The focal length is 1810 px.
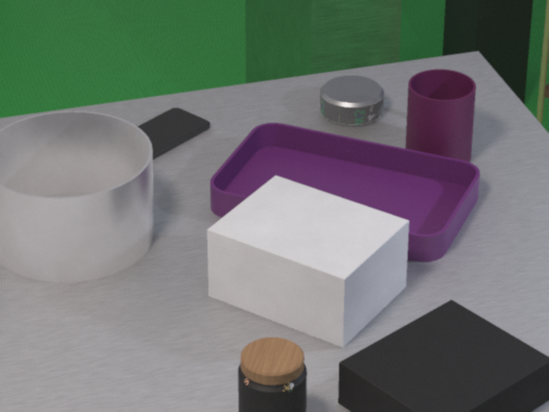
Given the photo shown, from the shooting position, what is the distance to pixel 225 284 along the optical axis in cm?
202.2

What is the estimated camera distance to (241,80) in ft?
14.005

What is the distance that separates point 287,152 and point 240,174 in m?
0.081

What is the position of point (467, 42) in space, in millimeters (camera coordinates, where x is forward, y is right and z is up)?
(4070, 436, 368)

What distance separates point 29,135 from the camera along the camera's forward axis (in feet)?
7.120

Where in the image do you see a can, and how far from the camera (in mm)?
(352, 100), 2362 mm

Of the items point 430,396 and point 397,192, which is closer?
point 430,396

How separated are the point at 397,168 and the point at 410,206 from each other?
8.3cm

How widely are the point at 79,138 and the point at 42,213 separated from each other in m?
0.195

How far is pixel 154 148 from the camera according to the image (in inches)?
91.00

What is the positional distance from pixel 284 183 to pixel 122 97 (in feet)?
7.087

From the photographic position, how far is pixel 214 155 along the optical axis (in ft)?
7.583

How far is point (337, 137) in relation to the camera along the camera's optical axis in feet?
7.488

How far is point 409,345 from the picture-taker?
1.876 m

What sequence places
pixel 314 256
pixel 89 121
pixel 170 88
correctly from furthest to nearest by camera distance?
pixel 170 88, pixel 89 121, pixel 314 256

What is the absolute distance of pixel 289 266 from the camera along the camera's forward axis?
1.952 meters

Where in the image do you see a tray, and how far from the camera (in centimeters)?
(356, 178), 225.9 centimeters

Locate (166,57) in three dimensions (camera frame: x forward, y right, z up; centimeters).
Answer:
(436.5, -26.0, 35.8)

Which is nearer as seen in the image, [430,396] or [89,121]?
[430,396]
